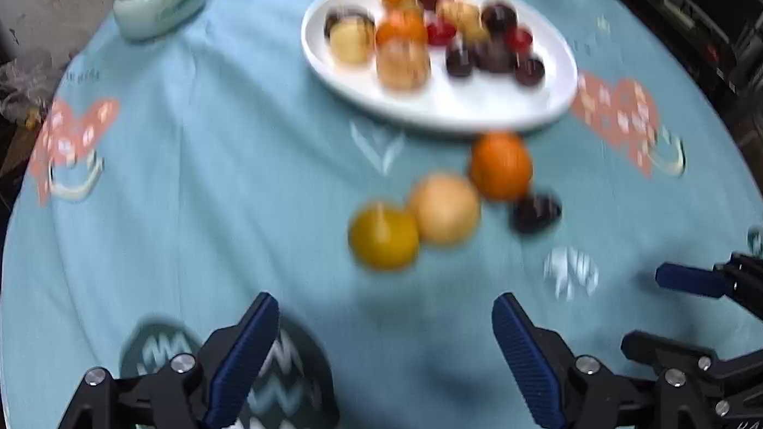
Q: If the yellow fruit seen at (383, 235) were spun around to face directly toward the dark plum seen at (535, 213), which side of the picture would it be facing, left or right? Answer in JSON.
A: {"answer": "right"}
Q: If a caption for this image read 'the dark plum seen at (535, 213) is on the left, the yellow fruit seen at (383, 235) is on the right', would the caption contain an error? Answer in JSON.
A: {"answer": "yes"}
